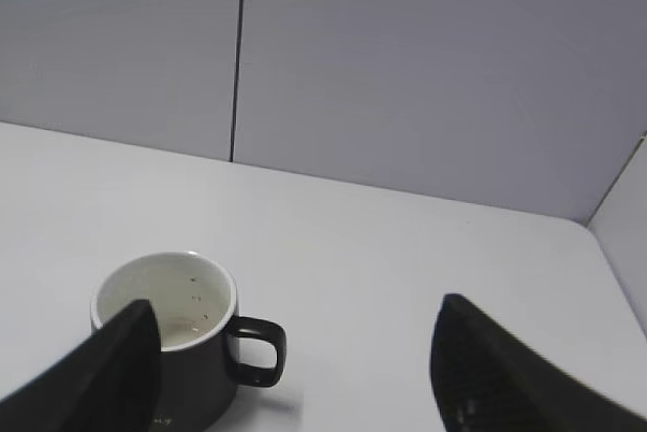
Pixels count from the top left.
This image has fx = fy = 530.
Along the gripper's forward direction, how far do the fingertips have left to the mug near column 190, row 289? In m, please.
0.198 m
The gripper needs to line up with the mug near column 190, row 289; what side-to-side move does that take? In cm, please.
left: 6.8 cm
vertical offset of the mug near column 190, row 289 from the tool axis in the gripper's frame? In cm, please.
down: 10.2 cm
